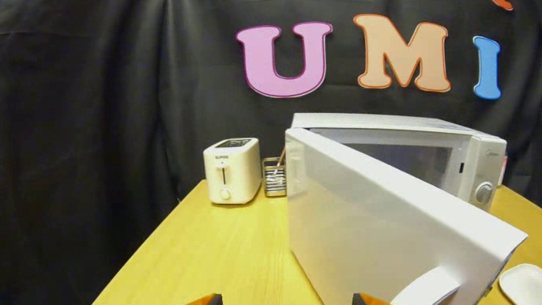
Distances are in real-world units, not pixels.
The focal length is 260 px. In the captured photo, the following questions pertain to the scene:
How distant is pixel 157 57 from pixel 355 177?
80.0 cm

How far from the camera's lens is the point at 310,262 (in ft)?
0.980

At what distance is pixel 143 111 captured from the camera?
69.2cm

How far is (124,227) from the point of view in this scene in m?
0.576

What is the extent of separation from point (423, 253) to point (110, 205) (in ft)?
2.155

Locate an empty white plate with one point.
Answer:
(531, 288)

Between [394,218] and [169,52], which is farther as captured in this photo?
[169,52]

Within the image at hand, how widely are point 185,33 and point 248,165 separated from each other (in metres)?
0.585

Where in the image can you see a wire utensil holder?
[274,178]

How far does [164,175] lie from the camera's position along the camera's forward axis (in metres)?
0.785

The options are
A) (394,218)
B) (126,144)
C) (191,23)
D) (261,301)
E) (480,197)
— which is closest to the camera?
(394,218)

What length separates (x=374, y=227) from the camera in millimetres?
160

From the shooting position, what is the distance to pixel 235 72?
0.774m

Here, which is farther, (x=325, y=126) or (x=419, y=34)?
(x=419, y=34)

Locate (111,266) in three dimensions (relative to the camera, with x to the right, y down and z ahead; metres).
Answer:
(-0.415, 0.303, 0.482)

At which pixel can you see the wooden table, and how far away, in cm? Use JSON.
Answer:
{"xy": [226, 271], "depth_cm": 34.3}

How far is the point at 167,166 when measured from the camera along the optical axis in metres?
0.801

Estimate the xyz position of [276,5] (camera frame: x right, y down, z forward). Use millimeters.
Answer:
(8, -561, 706)

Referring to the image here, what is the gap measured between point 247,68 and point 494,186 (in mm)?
753

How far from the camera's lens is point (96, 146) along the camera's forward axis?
51.0cm

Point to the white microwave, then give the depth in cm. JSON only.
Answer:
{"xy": [463, 151], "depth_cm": 34.8}

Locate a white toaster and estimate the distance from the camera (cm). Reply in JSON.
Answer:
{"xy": [231, 171], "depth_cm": 55.1}
